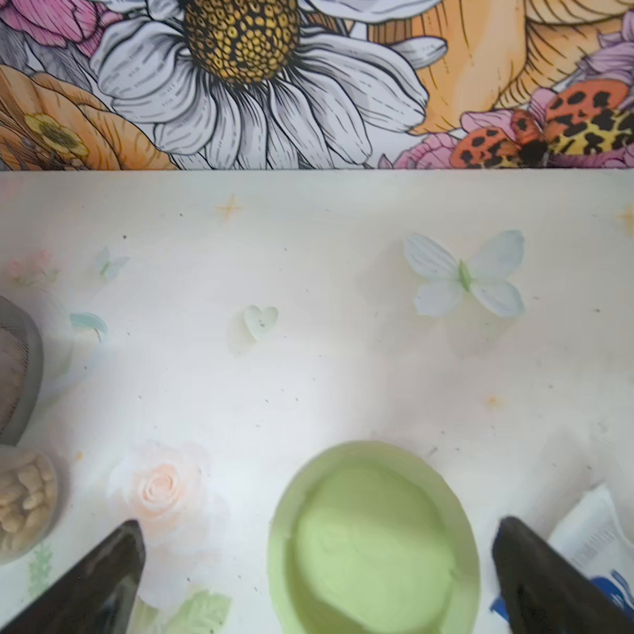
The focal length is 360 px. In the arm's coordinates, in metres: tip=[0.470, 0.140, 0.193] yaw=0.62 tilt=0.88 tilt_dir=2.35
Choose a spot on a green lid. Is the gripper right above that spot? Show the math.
Green lid: pixel (374, 543)
Where the gripper would land: (345, 520)
Offset right in the image ≈ 0.012 m
Offset up in the image ≈ -0.007 m
Image right, in the arm's axes = (cos(yaw), sin(yaw)) = (cos(0.62), sin(0.62)) = (0.814, 0.581)
Image up, in the arm's axes = (-sin(yaw), cos(yaw)) = (-0.581, 0.814)
Move = offset right × image right + offset up × image up = 0.012 × (0.814, 0.581) + (-0.007) × (-0.581, 0.814) = (0.014, 0.001) m
Target = tip + move = (0.470, 0.140) + (0.014, 0.001) = (0.484, 0.141) m
Distance to move = √(0.014² + 0.001²) = 0.014 m
Lined up (within 0.02 m)? 0.014 < 0.02, so yes
